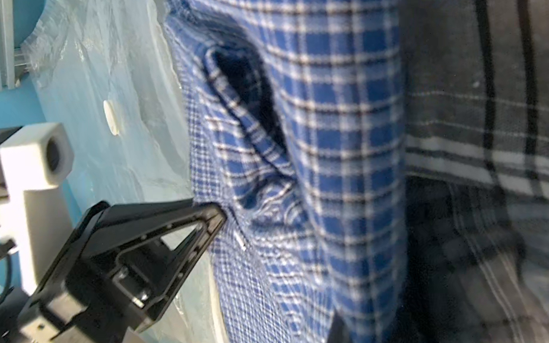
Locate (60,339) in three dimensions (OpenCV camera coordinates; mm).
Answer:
(-110, 81, 256)

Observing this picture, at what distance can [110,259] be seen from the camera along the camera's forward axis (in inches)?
10.84

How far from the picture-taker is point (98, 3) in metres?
0.435

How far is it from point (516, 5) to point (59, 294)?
0.256 metres

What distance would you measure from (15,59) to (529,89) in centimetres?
92.4

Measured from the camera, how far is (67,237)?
0.284m

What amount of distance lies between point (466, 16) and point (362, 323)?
0.062m

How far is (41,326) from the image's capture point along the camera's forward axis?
0.829 feet

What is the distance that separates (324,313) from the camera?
11.2 centimetres

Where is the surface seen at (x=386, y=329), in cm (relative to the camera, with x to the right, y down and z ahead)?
(2.3, 2.9, 8.2)

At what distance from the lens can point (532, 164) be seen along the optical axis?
0.079 m

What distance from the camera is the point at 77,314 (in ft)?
0.846

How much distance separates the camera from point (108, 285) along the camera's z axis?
27.5cm

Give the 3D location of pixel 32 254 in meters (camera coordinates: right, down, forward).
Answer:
(-0.130, 0.039, 0.260)

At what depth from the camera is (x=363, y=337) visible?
8.1 cm

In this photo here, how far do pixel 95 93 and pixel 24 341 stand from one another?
0.347 meters
